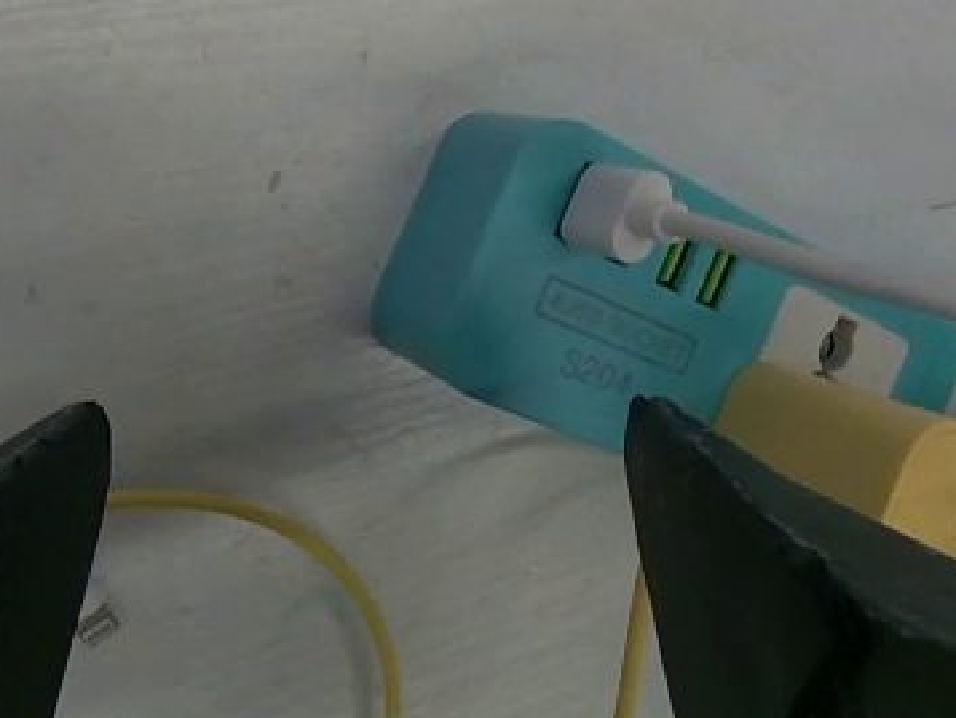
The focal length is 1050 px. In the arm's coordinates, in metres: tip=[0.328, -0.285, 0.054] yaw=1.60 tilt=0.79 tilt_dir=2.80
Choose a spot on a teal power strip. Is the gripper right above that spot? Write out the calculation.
Teal power strip: pixel (491, 290)
Spot straight below the gripper: (295, 353)
Offset right in the picture ≈ 0.024 m
Offset up in the picture ≈ 0.014 m
Picture right, in the arm's axes = (cos(yaw), sin(yaw)) = (cos(1.60), sin(1.60)) = (-0.029, 1.000)
Picture up, in the arm's axes = (-sin(yaw), cos(yaw)) = (-1.000, -0.029)
Move = offset right * picture right + offset up * picture up = 0.024 * (-0.029, 1.000) + 0.014 * (-1.000, -0.029) = (-0.015, 0.024) m
Goal = tip + move = (0.328, -0.285) + (-0.015, 0.024) = (0.313, -0.261) m
Distance to move = sqrt((-0.015)^2 + 0.024^2) = 0.028 m
Lined up (within 0.02 m)? 0.028 >= 0.02, so no
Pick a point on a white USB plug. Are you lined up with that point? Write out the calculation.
White USB plug: pixel (617, 210)
Spot straight below the gripper: (295, 353)
Offset right in the picture ≈ 0.037 m
Offset up in the picture ≈ 0.029 m
Picture right, in the arm's axes = (cos(yaw), sin(yaw)) = (cos(1.60), sin(1.60)) = (-0.029, 1.000)
Picture up, in the arm's axes = (-sin(yaw), cos(yaw)) = (-1.000, -0.029)
Move = offset right * picture right + offset up * picture up = 0.037 * (-0.029, 1.000) + 0.029 * (-1.000, -0.029) = (-0.030, 0.036) m
Goal = tip + move = (0.328, -0.285) + (-0.030, 0.036) = (0.298, -0.249) m
Distance to move = sqrt((-0.030)^2 + 0.036^2) = 0.047 m
Lined up (within 0.02 m)? 0.047 >= 0.02, so no
